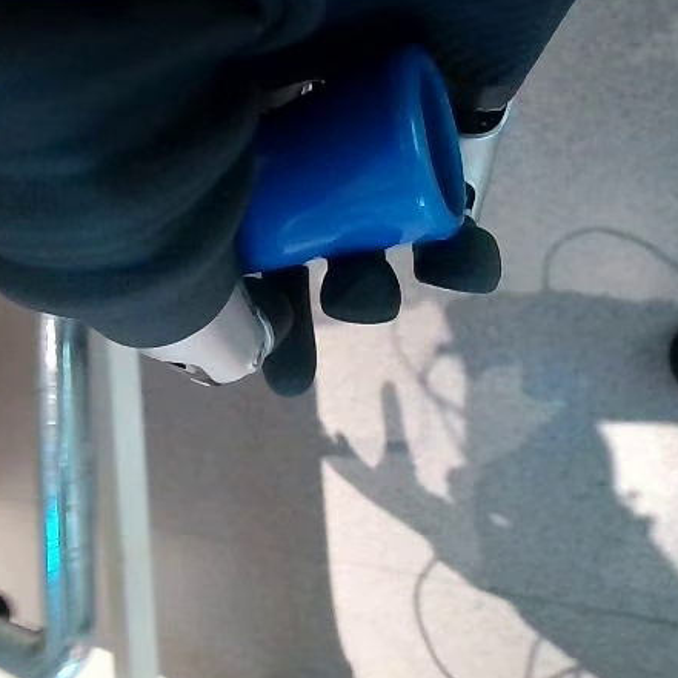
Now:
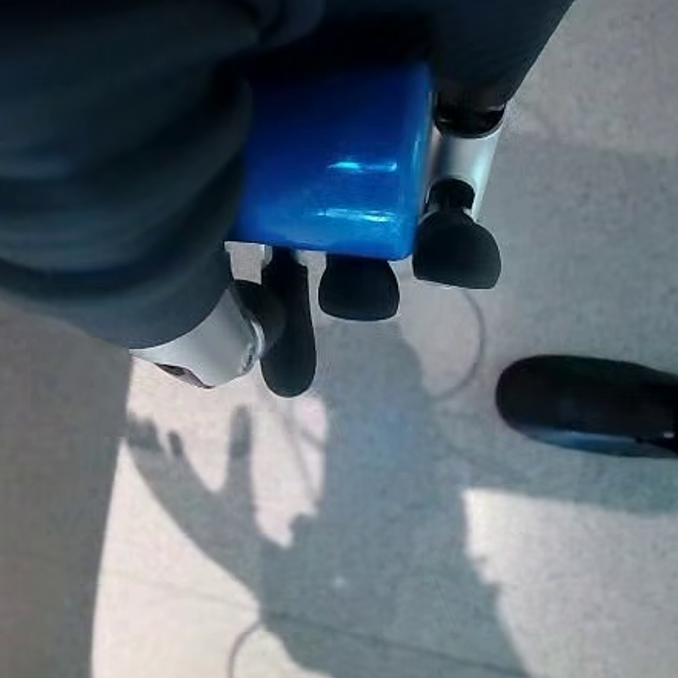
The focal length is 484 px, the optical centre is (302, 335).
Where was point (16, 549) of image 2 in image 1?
[262, 545]
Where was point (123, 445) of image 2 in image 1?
[323, 455]
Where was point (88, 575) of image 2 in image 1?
[320, 562]
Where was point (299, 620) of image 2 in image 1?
[507, 592]
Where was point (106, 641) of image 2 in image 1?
[345, 615]
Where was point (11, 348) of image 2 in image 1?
[225, 391]
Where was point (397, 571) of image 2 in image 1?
[596, 544]
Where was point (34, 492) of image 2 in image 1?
[266, 500]
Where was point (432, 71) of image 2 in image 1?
on the gripper
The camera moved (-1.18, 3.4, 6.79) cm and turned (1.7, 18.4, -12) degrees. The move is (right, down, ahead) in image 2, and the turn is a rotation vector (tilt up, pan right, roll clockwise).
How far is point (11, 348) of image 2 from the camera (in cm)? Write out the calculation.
Match in image 1: (225, 391)
Lens distortion: small
Corrected for the turn = (225, 391) rotated by (-1.7, -18.4, 12) degrees = (38, 376)
Shift in y = 376 - 348 = 28 px
Pixels from centre = 376 - 335 = 41 px
Depth = (focal length * move down - pixels from centre * move ahead) / shift = (484 * 3.4 - 41 * 6.79) / 28 = (1645.6 - 278.39) / 28 = 1367.21 / 28 = 48.8 cm
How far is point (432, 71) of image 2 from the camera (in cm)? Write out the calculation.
Match in image 1: it moves with the camera, so can't triangulate
Depth ~ 9.1 cm
